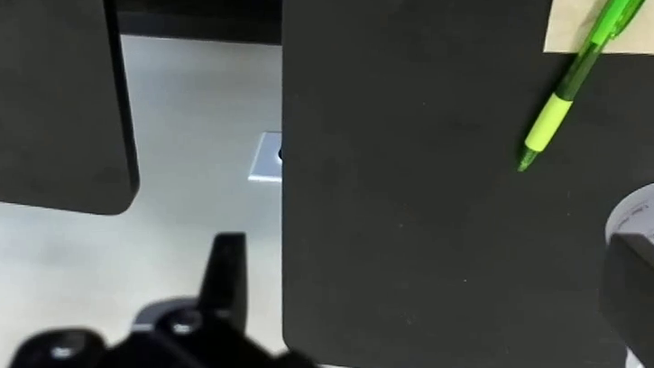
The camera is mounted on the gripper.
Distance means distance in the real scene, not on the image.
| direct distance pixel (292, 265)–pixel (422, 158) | 0.12 metres. |
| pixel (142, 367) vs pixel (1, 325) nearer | Pixel (142, 367). |
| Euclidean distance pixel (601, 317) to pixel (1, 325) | 0.55 metres. |
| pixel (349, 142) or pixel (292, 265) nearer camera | Pixel (349, 142). |
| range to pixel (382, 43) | 0.33 metres. |
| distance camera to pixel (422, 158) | 0.37 metres. |
